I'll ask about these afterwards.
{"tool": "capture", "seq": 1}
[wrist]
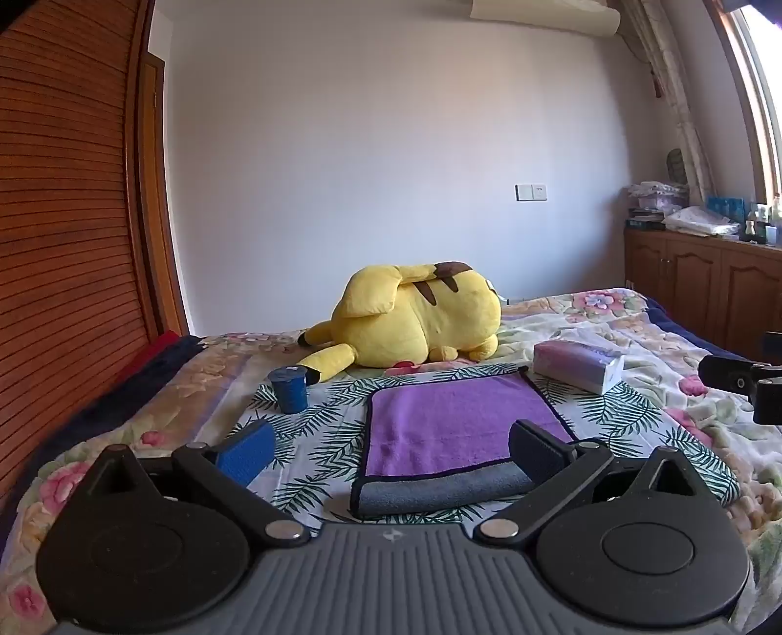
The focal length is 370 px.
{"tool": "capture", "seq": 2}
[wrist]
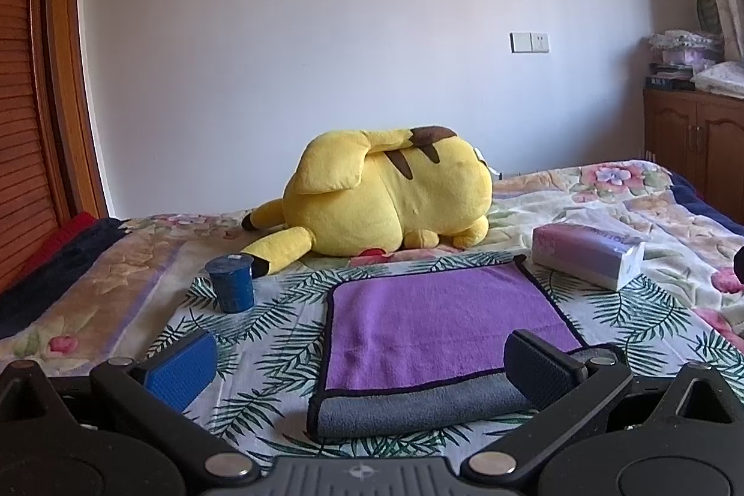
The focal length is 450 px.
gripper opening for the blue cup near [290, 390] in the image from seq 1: 2.2 inches
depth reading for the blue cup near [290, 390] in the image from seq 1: 22.7 inches
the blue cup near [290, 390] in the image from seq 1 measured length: 3.2 inches
